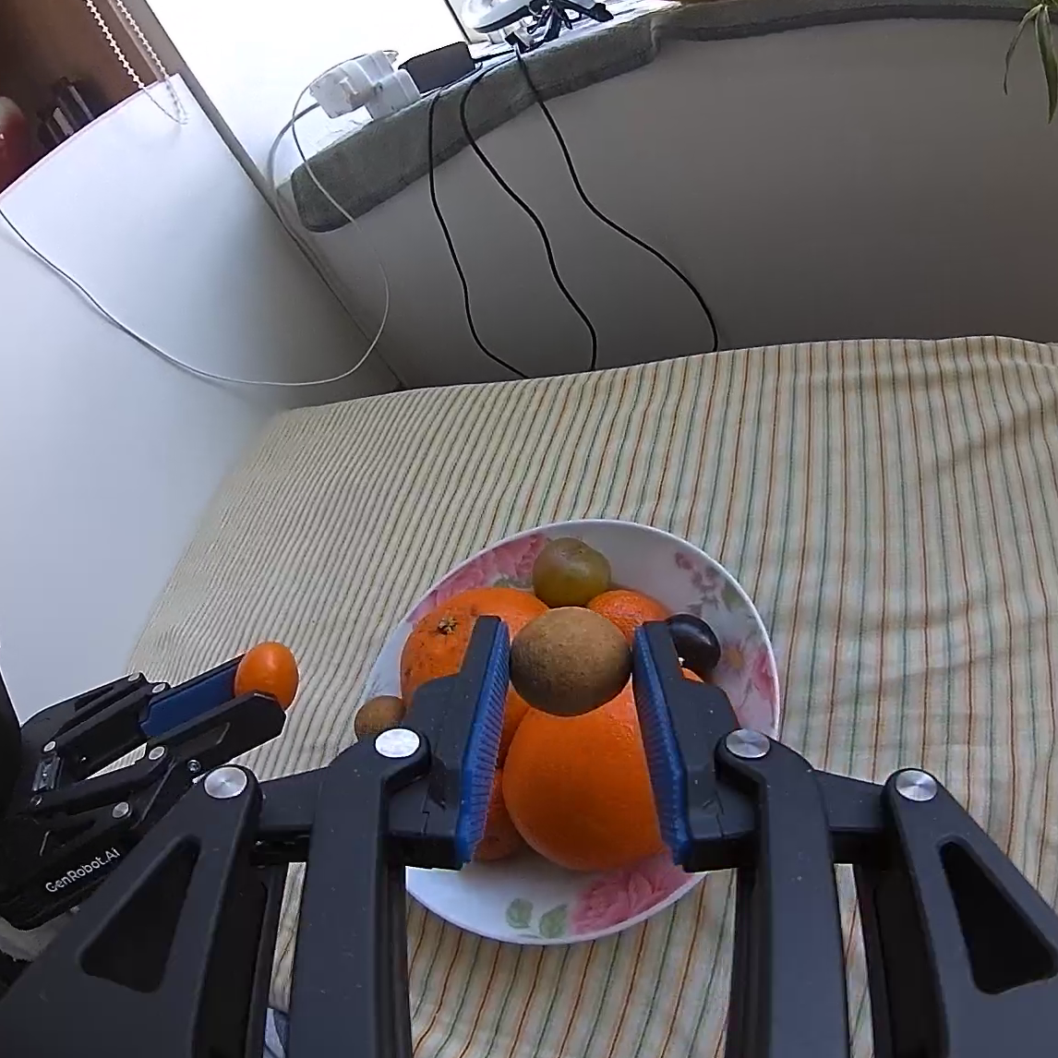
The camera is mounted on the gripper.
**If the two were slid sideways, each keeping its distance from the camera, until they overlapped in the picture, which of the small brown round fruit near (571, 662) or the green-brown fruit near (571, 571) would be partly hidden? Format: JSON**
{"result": "the green-brown fruit"}

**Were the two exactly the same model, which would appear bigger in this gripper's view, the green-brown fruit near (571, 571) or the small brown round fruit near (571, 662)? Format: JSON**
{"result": "the small brown round fruit"}

